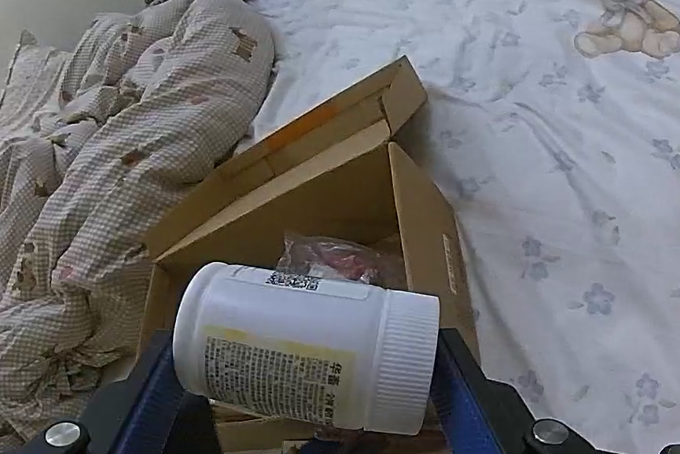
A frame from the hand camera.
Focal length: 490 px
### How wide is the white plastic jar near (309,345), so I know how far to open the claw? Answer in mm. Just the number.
35

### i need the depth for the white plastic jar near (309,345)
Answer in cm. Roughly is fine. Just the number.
10

